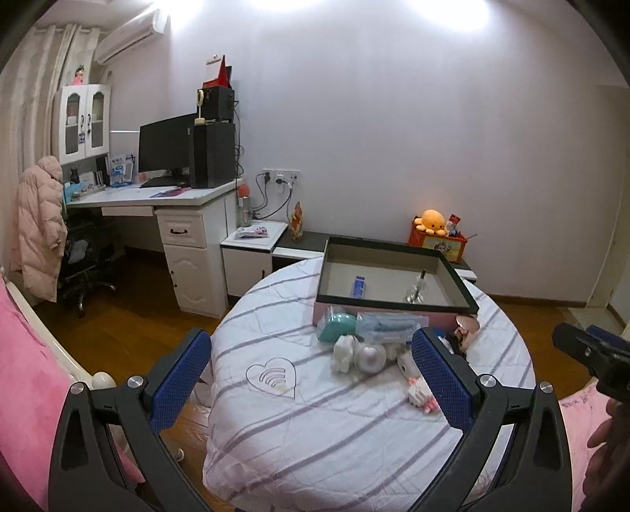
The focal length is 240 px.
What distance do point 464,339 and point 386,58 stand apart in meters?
1.516

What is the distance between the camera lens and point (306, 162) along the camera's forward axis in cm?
139.6

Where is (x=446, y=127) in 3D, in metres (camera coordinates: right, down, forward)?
(0.840, -0.806, 1.146)

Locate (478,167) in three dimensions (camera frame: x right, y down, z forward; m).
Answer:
(1.099, -0.598, 1.207)

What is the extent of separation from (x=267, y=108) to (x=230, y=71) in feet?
1.128

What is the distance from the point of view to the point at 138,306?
53.63 inches

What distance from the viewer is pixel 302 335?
0.354 m

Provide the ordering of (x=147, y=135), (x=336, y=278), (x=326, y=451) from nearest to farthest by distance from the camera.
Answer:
(x=326, y=451), (x=336, y=278), (x=147, y=135)

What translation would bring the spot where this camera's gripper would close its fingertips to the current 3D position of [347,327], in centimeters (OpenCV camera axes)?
(5.5, 6.0, 19.8)

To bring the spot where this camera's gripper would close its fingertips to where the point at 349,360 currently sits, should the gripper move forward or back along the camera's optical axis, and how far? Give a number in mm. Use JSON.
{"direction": "forward", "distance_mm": 151}

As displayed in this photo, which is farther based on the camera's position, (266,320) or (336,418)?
(266,320)

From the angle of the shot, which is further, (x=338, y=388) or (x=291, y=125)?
(x=291, y=125)

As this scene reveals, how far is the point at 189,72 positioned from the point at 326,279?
1.771 m

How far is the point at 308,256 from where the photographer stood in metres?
1.267

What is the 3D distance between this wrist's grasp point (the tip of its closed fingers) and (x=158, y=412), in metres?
0.090

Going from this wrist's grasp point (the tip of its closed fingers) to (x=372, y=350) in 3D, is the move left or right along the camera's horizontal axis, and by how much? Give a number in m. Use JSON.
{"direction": "right", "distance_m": 0.080}

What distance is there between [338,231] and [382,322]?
50.84 inches

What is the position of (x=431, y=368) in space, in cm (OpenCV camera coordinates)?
(5.1, 4.6, 8.5)

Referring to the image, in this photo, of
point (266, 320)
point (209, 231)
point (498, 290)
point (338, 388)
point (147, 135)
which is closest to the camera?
point (338, 388)

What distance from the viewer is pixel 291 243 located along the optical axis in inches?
55.09

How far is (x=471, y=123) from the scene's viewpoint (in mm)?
1091

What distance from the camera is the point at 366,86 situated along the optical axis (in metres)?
1.127

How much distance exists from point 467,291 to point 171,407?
463 millimetres

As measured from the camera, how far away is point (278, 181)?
145.9 cm

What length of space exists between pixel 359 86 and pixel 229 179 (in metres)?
0.963

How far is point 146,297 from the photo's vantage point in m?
1.458

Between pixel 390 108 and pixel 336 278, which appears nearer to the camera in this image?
pixel 336 278
